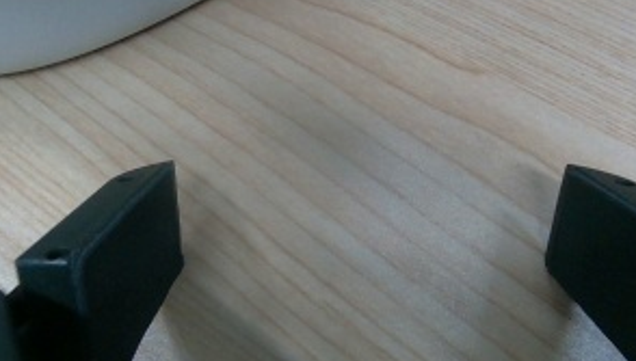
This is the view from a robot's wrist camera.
How long would a straight line from pixel (184, 342) to pixel (340, 266) be? In cm, please. Format: JSON
=> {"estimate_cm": 3.5}
Seen from the camera, which is farther off, pixel (409, 44) or pixel (184, 342)? Format: JSON
=> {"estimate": "pixel (409, 44)"}
Distance from pixel (574, 109) to pixel (539, 202)? In cm, please. Format: JSON
=> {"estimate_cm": 3.0}
What's the depth to pixel (433, 262)? In cm, please. Format: JSON
=> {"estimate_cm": 10.1}
Range to pixel (574, 109)? In cm, please. Format: JSON
=> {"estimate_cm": 11.9}
What's the range from the camera to pixel (539, 202)? In cm, please. Format: JSON
=> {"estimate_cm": 10.7}
In this picture, how far from the camera is pixel (193, 107)? In cm, please. Format: JSON
=> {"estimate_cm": 11.9}
I'd like the distance from the camera to pixel (340, 266). In cm, please. Format: JSON
=> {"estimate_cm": 10.1}
